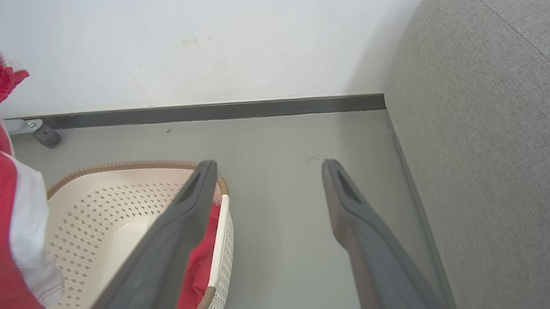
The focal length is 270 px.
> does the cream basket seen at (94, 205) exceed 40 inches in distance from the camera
No.
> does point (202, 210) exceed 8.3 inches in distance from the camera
No.
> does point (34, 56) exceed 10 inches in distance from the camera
Yes.
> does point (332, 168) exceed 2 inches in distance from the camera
Yes.
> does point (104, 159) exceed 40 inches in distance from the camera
No.
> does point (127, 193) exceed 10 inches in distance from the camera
Yes.
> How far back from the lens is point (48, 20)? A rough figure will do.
Around 19 inches.
